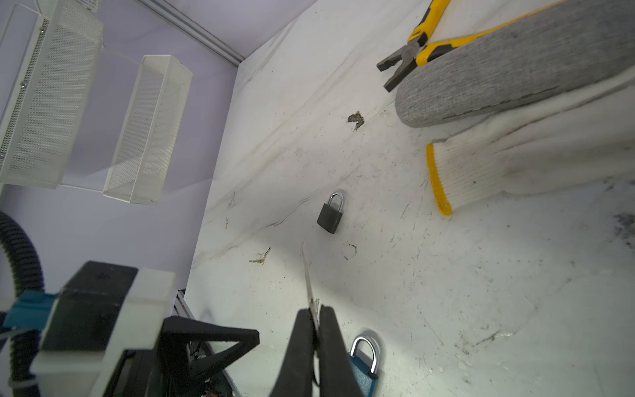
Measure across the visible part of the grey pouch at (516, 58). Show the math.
Real size ≈ 6.1 cm
Opposite edges: (506, 26), (530, 103)
Size in pixels = √((530 − 506)² + (103 − 26)²) = 81 px
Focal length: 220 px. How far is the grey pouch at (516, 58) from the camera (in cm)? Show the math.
Depth = focal length × real size / size in pixels = 220 × 6.1 / 81 = 16.6 cm
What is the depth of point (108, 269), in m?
0.124
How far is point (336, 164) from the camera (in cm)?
32.6
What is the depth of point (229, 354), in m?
0.207
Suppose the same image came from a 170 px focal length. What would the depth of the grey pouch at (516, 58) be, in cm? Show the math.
Depth = focal length × real size / size in pixels = 170 × 6.1 / 81 = 12.8 cm
